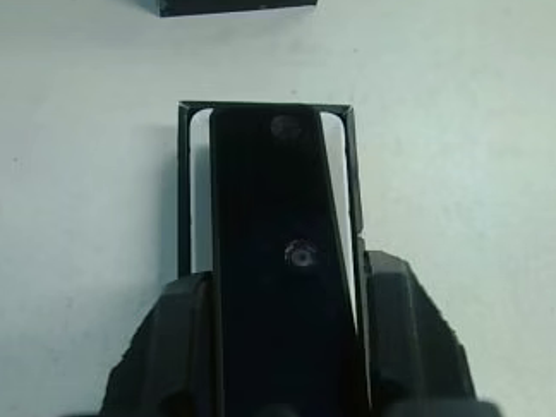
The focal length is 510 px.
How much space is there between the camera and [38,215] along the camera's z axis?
0.499 feet

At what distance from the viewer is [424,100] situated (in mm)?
178

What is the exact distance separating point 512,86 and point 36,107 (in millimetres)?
156

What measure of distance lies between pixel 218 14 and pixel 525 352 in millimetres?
147

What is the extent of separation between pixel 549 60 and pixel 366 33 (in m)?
0.07

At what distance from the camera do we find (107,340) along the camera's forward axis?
0.14m

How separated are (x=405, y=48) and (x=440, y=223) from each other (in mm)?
63

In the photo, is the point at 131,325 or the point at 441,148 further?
the point at 441,148

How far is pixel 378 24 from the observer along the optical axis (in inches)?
7.37

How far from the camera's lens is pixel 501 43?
18.9cm

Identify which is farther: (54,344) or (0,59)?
(0,59)

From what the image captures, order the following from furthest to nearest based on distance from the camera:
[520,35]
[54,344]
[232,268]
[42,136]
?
[520,35], [42,136], [54,344], [232,268]

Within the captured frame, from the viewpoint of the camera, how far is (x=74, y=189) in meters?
0.16

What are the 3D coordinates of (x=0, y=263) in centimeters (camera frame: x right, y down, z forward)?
(-7.9, 1.6, 14.6)

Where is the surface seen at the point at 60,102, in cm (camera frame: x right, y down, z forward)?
(-6.7, -3.2, 16.6)

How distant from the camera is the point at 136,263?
0.490ft

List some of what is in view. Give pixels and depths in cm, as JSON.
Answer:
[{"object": "box", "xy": [186, 181], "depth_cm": 14.2}]

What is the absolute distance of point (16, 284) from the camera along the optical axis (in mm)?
144
